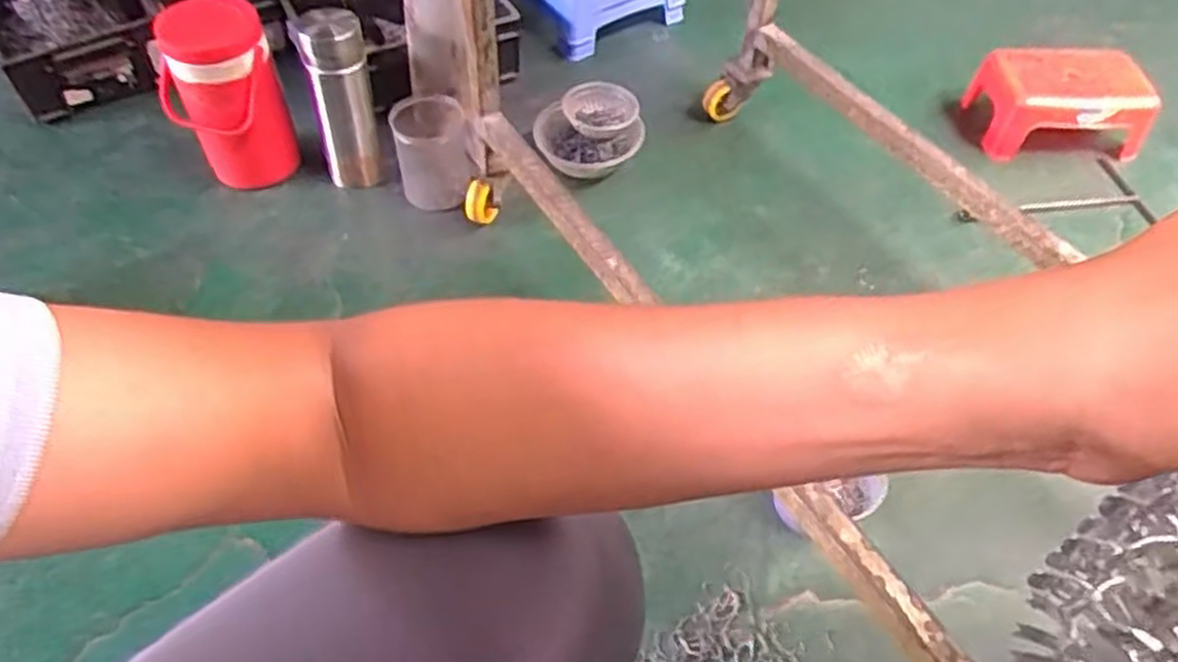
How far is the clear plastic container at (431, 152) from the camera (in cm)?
119.3
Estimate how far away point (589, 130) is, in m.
1.24
